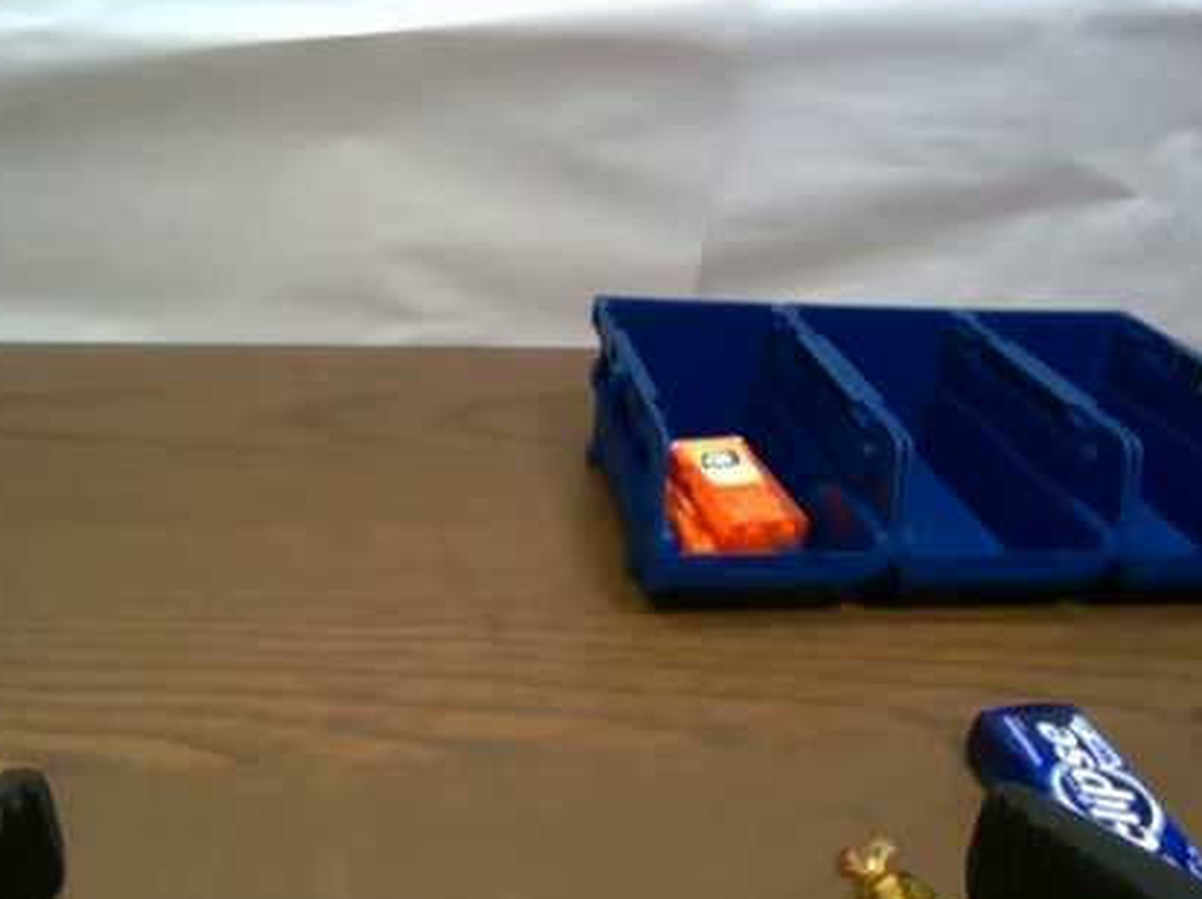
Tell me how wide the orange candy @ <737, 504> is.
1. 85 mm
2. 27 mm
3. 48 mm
3
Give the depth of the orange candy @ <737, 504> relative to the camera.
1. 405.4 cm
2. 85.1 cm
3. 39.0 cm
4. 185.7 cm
3
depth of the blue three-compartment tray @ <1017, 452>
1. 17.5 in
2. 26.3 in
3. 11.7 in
1
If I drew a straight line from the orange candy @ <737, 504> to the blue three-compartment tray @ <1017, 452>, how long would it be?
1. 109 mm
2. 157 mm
2
